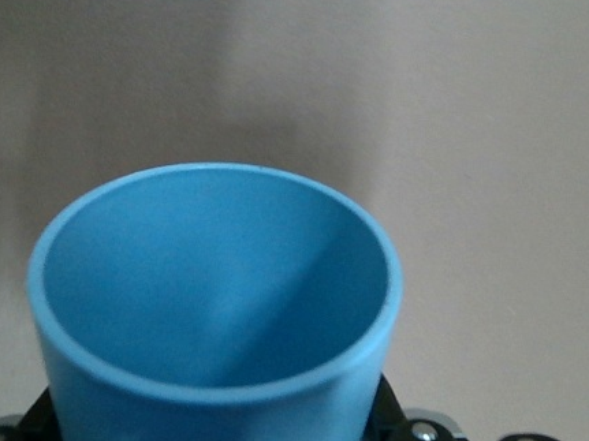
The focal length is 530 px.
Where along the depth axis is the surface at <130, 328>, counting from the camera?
140 millimetres
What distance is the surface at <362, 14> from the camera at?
165 millimetres
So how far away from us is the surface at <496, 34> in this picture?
174 millimetres
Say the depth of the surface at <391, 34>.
169 millimetres
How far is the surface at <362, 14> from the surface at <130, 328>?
117 millimetres
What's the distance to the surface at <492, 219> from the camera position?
189 millimetres
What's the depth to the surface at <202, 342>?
156 millimetres
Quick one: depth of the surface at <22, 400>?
174 millimetres
